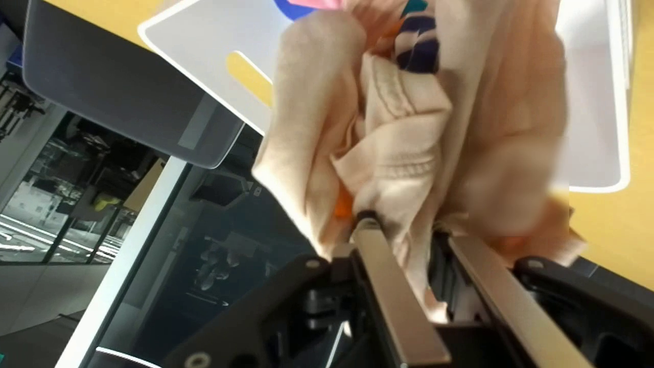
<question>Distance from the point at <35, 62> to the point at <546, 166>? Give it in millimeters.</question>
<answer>They're about 996 millimetres apart.</answer>
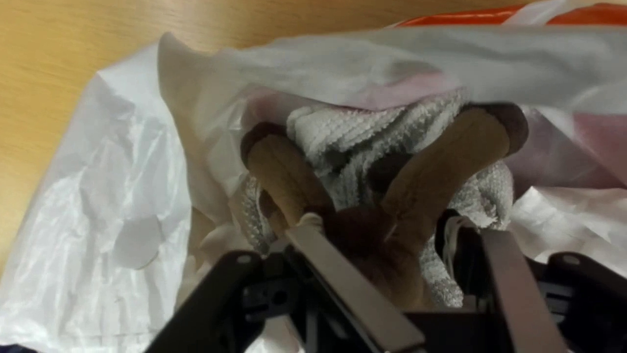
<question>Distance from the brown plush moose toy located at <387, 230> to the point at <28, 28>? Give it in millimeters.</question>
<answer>They're about 317 millimetres apart.</answer>
